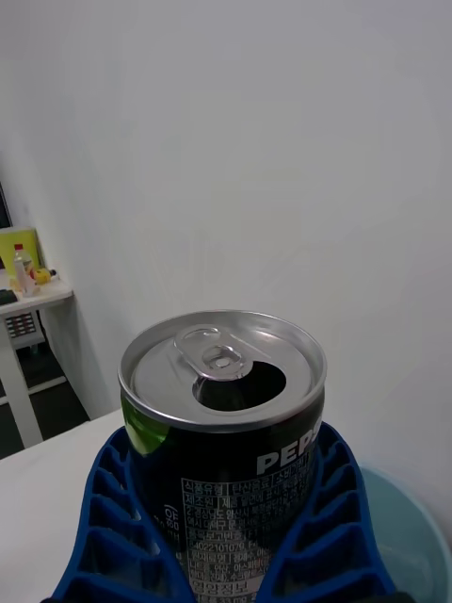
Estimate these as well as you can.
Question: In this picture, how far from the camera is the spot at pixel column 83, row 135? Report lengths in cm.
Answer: 85 centimetres

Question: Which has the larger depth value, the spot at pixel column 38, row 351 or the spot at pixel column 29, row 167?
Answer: the spot at pixel column 38, row 351

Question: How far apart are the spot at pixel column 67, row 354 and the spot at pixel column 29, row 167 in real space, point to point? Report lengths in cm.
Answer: 117 centimetres

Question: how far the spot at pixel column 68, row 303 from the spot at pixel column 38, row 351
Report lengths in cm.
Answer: 187 centimetres

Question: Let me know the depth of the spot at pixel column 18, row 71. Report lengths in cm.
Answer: 123 centimetres

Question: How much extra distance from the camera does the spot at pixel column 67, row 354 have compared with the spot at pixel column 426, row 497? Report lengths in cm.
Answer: 196 centimetres

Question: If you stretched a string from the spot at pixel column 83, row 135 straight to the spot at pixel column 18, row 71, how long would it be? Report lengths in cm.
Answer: 66 centimetres

